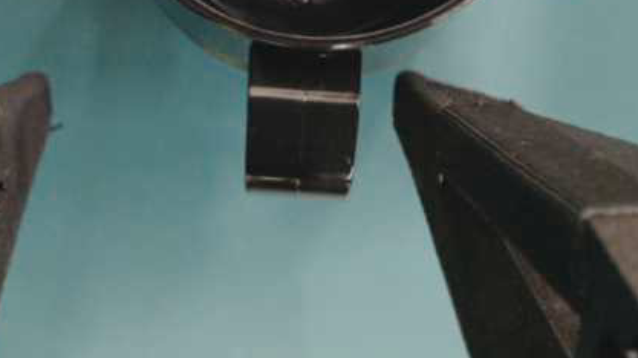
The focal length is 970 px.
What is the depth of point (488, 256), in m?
0.135
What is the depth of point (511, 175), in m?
0.114
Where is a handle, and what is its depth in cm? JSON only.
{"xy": [300, 118], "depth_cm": 14.5}
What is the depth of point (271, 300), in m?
0.200
